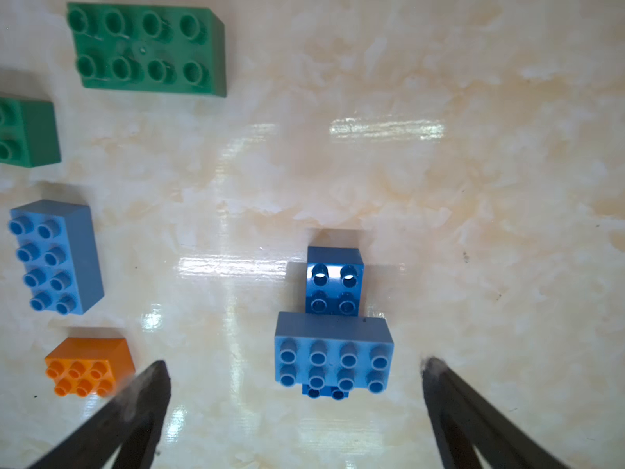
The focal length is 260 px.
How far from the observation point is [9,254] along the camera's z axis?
167mm

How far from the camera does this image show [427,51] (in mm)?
134

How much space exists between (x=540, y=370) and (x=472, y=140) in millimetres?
166

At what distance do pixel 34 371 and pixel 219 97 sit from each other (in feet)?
0.849

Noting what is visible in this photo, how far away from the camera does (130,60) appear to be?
11.2cm

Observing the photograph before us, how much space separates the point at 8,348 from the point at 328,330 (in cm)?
25.9

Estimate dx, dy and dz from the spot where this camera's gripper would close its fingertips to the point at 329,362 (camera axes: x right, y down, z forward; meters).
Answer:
(0.016, 0.018, 0.052)

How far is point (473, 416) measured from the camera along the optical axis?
78 millimetres

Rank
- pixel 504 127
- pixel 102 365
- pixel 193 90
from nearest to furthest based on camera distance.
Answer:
pixel 193 90
pixel 504 127
pixel 102 365

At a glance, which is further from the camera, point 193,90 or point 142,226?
point 142,226

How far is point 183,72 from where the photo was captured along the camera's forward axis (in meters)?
0.113

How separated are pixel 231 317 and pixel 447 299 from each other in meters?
0.147

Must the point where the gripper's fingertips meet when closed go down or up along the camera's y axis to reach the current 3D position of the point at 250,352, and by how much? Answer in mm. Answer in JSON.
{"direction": "down", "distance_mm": 34}

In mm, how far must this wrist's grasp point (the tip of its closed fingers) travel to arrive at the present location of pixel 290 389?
130

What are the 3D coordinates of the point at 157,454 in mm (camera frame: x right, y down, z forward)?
(-144, 189, 236)

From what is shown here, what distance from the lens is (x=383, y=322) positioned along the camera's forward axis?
0.158 meters

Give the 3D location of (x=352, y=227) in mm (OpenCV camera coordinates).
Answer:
(24, -4, 164)

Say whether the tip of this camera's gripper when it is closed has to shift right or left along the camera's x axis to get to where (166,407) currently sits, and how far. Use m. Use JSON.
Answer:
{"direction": "left", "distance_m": 0.047}

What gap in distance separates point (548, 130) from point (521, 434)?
144 millimetres

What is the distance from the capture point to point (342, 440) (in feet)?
0.747

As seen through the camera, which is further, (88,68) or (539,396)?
(539,396)

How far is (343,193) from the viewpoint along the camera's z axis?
0.515 feet

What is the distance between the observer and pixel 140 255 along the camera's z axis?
0.168 metres

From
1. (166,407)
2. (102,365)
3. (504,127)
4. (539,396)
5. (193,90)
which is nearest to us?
(166,407)

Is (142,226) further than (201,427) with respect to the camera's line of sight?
No

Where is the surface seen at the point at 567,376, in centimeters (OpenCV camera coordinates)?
(18.0, 9.4, 20.4)

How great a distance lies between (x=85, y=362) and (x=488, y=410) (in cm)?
23.2
